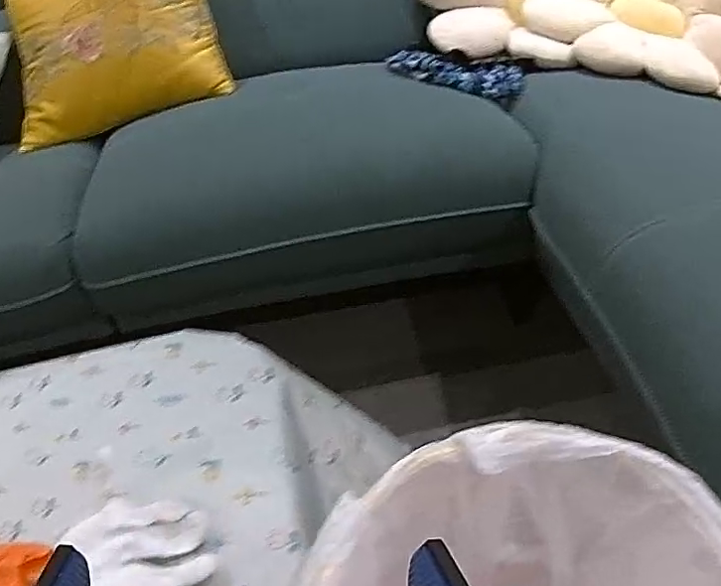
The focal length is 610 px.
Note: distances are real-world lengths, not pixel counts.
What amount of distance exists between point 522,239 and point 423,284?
13.79 inches

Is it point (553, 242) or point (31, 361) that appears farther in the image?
point (31, 361)

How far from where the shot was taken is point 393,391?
3.396 ft

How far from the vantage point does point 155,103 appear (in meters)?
1.07

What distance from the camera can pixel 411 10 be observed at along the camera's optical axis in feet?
4.08

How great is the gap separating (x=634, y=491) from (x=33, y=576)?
0.36m

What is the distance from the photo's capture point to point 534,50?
3.690 ft

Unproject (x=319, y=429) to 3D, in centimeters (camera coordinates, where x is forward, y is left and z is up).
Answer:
(48.8, 3.2, -10.9)

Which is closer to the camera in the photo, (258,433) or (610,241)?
(258,433)

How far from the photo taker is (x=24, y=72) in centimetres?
105.9

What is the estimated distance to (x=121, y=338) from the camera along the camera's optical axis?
3.117 ft

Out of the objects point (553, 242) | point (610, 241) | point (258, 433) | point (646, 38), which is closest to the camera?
point (258, 433)

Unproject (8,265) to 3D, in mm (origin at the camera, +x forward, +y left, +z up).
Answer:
(805, 511, 57)

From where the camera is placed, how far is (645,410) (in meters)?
0.61

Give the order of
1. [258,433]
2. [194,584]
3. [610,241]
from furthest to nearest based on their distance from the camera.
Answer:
[610,241] > [258,433] > [194,584]

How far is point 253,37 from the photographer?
1.19m

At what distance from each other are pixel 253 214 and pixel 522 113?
1.582 feet

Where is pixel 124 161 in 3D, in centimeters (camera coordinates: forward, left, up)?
(94.1, 37.3, 22.5)

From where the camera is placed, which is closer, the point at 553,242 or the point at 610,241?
the point at 610,241

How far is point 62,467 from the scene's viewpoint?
39.3cm

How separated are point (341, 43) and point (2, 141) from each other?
73.7cm

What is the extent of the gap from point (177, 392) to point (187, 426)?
38 millimetres

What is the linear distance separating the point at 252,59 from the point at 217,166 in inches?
17.18
